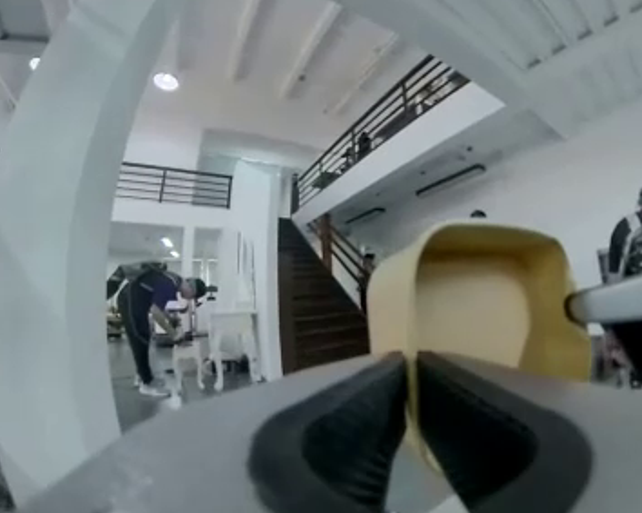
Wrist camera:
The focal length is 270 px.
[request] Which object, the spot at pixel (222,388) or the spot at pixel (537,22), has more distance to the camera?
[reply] spot at pixel (222,388)
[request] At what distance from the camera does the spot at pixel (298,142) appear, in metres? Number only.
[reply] 7.29
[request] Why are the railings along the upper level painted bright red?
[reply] They aren't red; they're dark.
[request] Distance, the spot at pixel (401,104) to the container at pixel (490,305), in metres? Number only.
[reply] 3.95
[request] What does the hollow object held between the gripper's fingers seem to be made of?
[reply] Plastic, by the look of it
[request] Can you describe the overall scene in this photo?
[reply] A gripper with two dark fingers holds a pale yellow, hollow object over a grey surface. Behind it is a bright, white-walled interior with a dark staircase and an upper level edged by railings. On the left, a person in dark clothes is bending over near some white furniture.
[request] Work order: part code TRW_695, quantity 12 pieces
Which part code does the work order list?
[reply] The work order lists part code TRW_695.
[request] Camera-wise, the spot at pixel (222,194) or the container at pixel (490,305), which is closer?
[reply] container at pixel (490,305)
